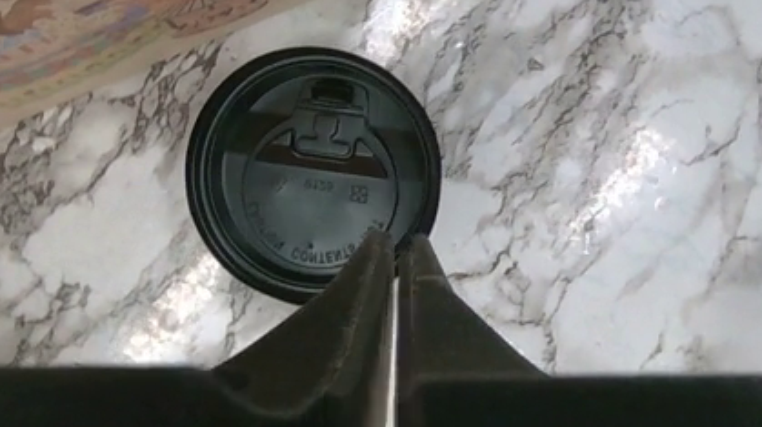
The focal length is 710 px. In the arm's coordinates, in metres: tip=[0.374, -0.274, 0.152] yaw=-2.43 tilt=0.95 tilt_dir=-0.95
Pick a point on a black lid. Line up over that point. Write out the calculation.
Black lid: pixel (310, 148)
Where the gripper would land: (369, 231)
Gap right in the picture ≈ -0.023 m
Gap up in the picture ≈ 0.032 m
Picture right, in the arm's axes = (cos(yaw), sin(yaw)) = (cos(-2.43), sin(-2.43)) = (-0.757, -0.653)
Picture up, in the arm's axes = (-sin(yaw), cos(yaw)) = (0.653, -0.757)
Move = gap right * picture right + gap up * picture up = -0.023 * (-0.757, -0.653) + 0.032 * (0.653, -0.757) = (0.038, -0.009) m
Goal = tip + move = (0.374, -0.274) + (0.038, -0.009) = (0.412, -0.283) m
Distance to move = sqrt(0.038^2 + (-0.009)^2) = 0.039 m
Lined up already (within 0.02 m)? 0.039 >= 0.02, so no
